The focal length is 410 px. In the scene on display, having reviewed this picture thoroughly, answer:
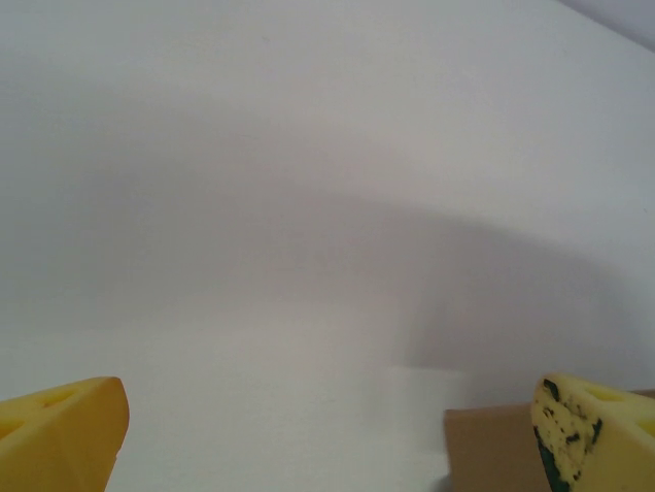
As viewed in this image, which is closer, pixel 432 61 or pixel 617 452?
pixel 617 452

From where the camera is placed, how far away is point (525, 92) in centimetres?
35.7

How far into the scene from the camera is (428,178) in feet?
0.892

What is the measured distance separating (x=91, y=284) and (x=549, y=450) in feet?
0.553

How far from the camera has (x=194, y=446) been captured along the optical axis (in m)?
0.167

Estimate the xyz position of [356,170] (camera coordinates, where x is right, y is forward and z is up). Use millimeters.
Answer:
(18, 245, 46)

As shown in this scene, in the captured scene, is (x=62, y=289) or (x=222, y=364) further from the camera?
(x=222, y=364)

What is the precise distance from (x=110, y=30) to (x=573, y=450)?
0.808ft

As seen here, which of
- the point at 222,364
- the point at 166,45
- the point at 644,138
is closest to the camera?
the point at 222,364

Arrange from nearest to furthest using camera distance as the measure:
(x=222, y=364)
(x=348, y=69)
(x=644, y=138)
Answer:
(x=222, y=364) → (x=348, y=69) → (x=644, y=138)

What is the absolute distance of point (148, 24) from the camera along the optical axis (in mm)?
209

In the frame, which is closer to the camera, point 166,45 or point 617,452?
point 617,452

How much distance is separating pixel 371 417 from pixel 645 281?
0.312 m

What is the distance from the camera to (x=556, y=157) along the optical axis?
1.151 feet

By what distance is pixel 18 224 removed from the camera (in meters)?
0.160

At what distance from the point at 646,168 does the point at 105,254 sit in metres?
0.506

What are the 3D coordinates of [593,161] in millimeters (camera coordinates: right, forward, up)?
(251, 379, 79)

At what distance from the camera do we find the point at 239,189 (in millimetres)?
207

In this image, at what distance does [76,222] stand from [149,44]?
10.2cm

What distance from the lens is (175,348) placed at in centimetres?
17.4

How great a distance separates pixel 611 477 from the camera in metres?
0.069

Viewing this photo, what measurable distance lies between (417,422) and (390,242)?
0.101 metres

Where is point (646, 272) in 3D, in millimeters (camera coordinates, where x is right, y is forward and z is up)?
(291, 367, -24)
